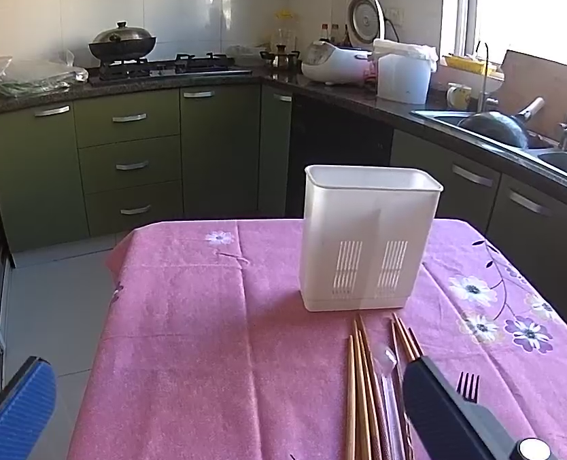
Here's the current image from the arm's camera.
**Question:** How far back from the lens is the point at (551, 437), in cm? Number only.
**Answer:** 31.7

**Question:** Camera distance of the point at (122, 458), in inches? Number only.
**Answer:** 11.2

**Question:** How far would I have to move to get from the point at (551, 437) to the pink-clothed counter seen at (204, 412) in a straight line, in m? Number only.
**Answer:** 0.346

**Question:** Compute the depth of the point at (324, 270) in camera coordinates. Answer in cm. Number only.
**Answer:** 45.4

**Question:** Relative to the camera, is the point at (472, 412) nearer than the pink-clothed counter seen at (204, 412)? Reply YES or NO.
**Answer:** YES.

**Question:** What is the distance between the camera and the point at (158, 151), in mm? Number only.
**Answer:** 1808

